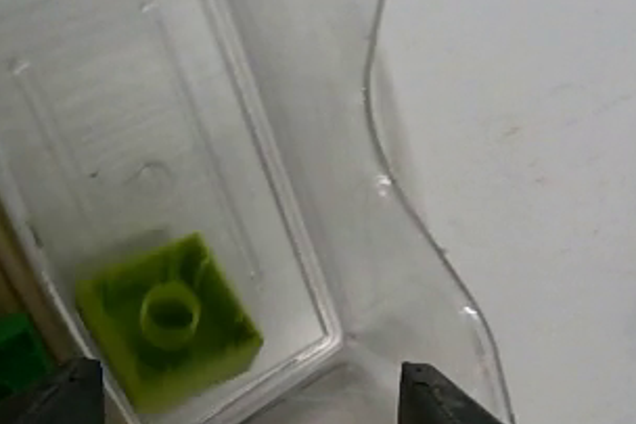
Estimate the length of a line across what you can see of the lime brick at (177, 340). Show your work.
Real span ≈ 3.7 cm
Opposite edges: (137, 258), (202, 389)
Apparent span = sqrt((202 - 137)^2 + (389 - 258)^2) = 146 px
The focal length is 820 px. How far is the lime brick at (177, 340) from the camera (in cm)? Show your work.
Distance from the camera = focal length * real span / apparent span = 820 * 3.7 / 146 = 20.8 cm
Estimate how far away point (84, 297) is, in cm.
19.2
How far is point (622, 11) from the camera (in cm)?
25.3
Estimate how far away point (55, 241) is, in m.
0.20
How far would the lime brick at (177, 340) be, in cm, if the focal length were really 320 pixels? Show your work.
Distance from the camera = focal length * real span / apparent span = 320 * 3.7 / 146 = 8.1 cm
